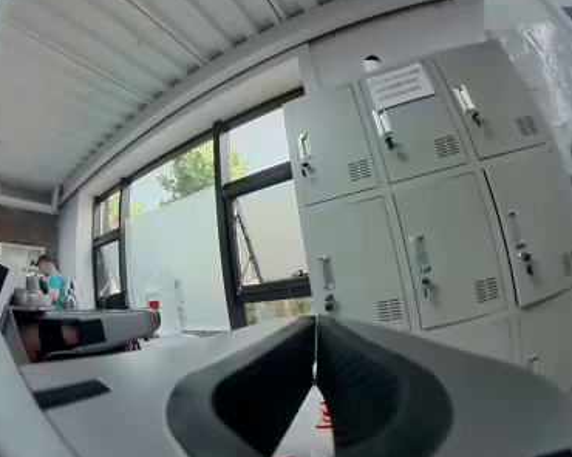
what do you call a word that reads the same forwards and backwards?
it's called a palindrome, like "level".
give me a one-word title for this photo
workspace
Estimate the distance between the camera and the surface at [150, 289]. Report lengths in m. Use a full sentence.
The depth of the surface at [150, 289] is 1.45 m.
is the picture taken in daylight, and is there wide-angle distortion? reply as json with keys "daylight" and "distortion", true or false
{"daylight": true, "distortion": true}
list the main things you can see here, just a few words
lockers, windows, a person, gripper jaws, a paper sign
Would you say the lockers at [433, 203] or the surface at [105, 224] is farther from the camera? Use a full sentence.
When the lockers at [433, 203] and the surface at [105, 224] are compared by camera distance, the farther is the surface at [105, 224].
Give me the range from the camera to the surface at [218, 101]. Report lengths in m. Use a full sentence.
From the look of it, the surface at [218, 101] is 1.75 m from the camera.
